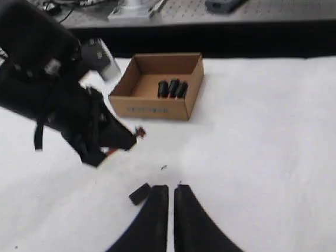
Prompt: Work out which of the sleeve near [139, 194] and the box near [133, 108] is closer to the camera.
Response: sleeve

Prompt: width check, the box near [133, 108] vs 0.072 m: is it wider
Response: yep

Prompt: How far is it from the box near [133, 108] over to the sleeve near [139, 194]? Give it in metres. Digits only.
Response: 0.173

